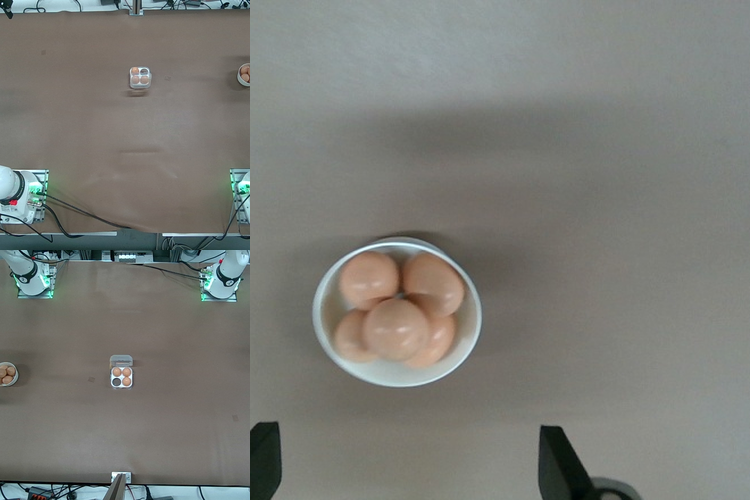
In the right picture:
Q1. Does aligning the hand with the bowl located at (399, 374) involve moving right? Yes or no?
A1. no

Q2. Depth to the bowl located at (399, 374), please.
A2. 0.346 meters

